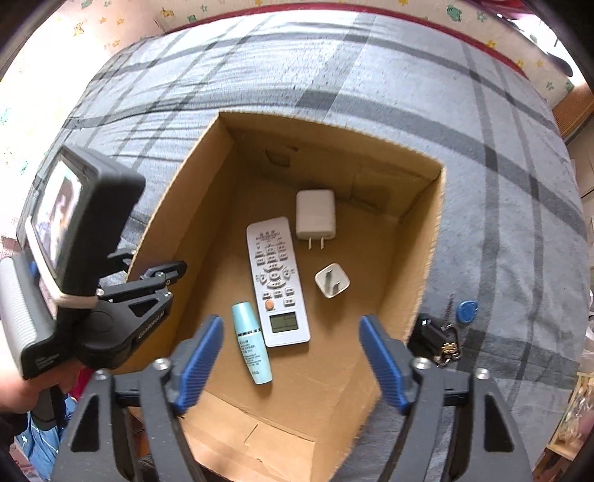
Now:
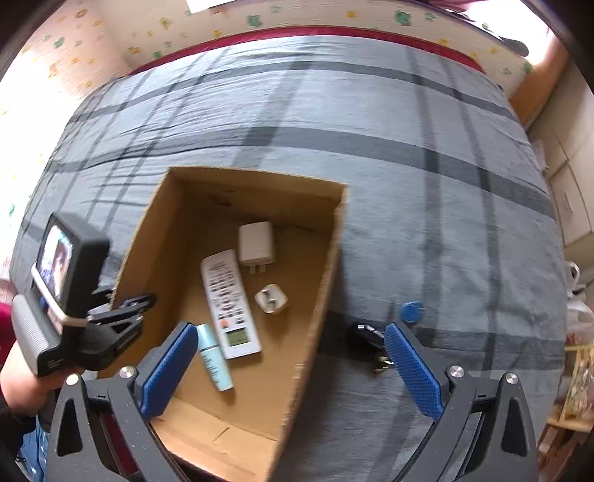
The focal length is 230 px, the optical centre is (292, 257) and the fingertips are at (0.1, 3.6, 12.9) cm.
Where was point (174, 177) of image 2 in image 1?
[224, 123]
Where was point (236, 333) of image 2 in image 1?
[282, 318]
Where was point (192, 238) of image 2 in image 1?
[235, 199]
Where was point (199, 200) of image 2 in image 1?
[249, 156]
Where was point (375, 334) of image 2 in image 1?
[433, 331]
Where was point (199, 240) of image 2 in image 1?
[246, 202]
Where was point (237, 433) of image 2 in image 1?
[268, 431]
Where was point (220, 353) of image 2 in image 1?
[262, 340]
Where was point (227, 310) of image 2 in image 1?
[274, 290]
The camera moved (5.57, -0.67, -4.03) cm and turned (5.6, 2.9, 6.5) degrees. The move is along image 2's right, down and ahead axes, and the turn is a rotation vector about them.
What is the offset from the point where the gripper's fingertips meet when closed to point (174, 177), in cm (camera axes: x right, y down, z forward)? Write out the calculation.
In image 1: (224, 123)
Lens distortion: too large to triangulate
Estimated depth: about 24.8 cm
Right of the camera: about -14.9 cm
Down from the camera: about -10.1 cm
Offset = (right, down, depth) - fingertips = (-14.9, -10.1, 24.8) - (0.1, 3.6, 12.9) = (-15.0, -13.7, 11.9) cm
If I closed now, would that point be between the fingertips? no
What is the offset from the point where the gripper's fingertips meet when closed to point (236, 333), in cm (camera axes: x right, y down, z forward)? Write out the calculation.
In image 1: (282, 318)
Lens distortion: too large to triangulate
Estimated depth: about 26.0 cm
Right of the camera: about -6.8 cm
Down from the camera: about 9.2 cm
Offset = (right, down, depth) - fingertips = (-6.8, 9.2, 26.0) - (0.1, 3.6, 12.9) = (-6.9, 5.6, 13.1) cm
If I closed now, would that point be between the fingertips? no
